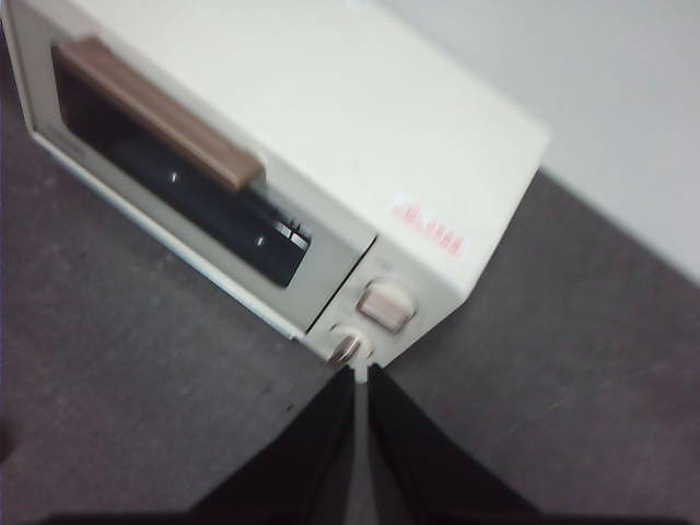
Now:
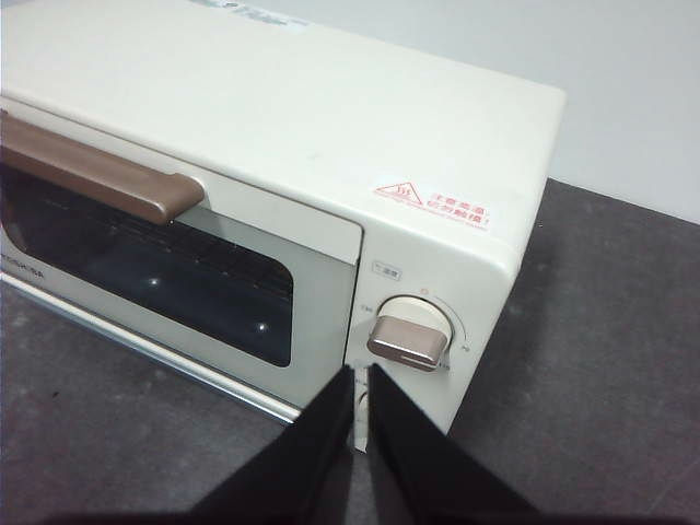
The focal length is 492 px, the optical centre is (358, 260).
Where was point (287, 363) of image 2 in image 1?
[283, 286]
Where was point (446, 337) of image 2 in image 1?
[410, 314]
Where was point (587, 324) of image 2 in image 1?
[507, 292]
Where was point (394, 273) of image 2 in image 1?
[387, 268]
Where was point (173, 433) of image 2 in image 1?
[178, 308]
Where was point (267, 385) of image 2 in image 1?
[261, 294]
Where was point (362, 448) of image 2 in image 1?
[320, 354]
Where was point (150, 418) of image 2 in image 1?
[160, 292]
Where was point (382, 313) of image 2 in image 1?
[370, 287]
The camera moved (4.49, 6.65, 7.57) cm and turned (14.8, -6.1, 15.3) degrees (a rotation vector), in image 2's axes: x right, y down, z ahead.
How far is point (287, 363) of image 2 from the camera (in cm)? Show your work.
Match in image 1: (283, 286)
Lens distortion: small
With the camera's turn undone = (283, 286) rotated by (-14.8, 6.1, -15.3) degrees = (360, 429)
Parallax in x = 360 − 287 = 73 px
Pixels from centre = 360 − 358 = 2 px
Depth = (focal length × move right − pixels from centre × move ahead) ÷ parallax = (492 × 4.49 − 2 × 7.57) ÷ 73 = (2209.08 − 15.14) ÷ 73 = 2193.94 ÷ 73 = 30.1 cm
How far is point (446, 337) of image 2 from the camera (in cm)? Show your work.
Match in image 1: (410, 314)
Lens distortion: small
With the camera's turn undone = (410, 314) rotated by (-14.8, 6.1, -15.3) degrees = (500, 426)
Parallax in y = 426 − 337 = 89 px
Pixels from centre = 426 − 260 = 166 px
Depth = (focal length × move down − pixels from centre × move ahead) ÷ parallax = (492 × 6.65 − 166 × 7.57) ÷ 89 = (3271.8 − 1256.62) ÷ 89 = 2015.18 ÷ 89 = 22.6 cm
